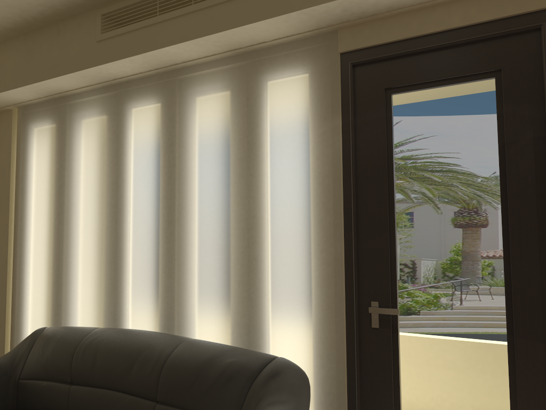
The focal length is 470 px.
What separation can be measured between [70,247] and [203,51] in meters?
1.78

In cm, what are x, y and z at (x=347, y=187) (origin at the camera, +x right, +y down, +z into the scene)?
(39, -9, 249)

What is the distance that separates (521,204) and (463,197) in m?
0.25

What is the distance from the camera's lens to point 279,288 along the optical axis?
2635 millimetres

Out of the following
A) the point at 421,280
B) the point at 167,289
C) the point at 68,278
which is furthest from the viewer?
the point at 68,278

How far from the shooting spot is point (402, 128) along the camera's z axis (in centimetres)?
243

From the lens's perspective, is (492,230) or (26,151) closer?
(492,230)

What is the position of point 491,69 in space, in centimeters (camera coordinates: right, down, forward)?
(102, -63, 220)

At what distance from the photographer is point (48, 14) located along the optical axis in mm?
3201

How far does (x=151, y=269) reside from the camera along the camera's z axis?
10.2ft

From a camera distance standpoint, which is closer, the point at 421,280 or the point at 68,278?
the point at 421,280

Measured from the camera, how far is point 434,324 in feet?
7.51

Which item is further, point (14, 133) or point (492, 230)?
point (14, 133)

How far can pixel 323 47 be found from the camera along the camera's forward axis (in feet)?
8.50

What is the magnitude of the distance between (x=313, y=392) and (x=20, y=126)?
3172mm

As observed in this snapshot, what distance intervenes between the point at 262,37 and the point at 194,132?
29.2 inches

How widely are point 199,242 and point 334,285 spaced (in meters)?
0.93

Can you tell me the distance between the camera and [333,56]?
2.56 metres

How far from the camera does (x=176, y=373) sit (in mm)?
2443

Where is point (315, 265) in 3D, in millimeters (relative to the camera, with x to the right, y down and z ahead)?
(230, 322, 2535)

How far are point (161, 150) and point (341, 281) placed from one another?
1.49 metres

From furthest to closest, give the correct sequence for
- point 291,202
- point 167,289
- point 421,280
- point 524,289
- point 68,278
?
point 68,278
point 167,289
point 291,202
point 421,280
point 524,289

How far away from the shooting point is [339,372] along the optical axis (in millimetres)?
2434
